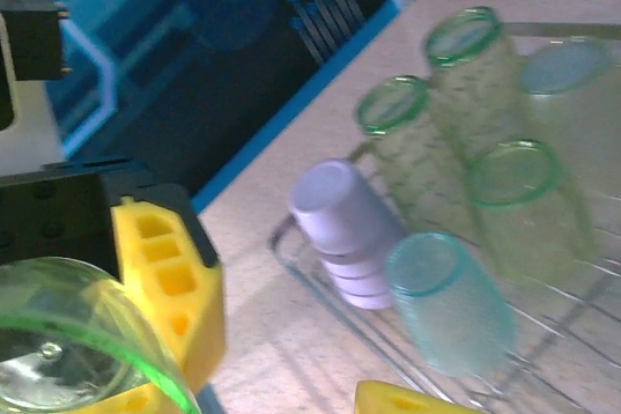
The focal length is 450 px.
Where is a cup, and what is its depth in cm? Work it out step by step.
Location: (458, 317)
Edges: (408, 331), (489, 277)
Span in pixels = sqrt((489 - 408)^2 + (331 - 277)^2) = 97 px
Real span: about 6.7 cm
Depth = focal length * real span / span in pixels = 450 * 6.7 / 97 = 31.1 cm
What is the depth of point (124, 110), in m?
0.714
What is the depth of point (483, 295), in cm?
30.1
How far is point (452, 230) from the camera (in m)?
0.437
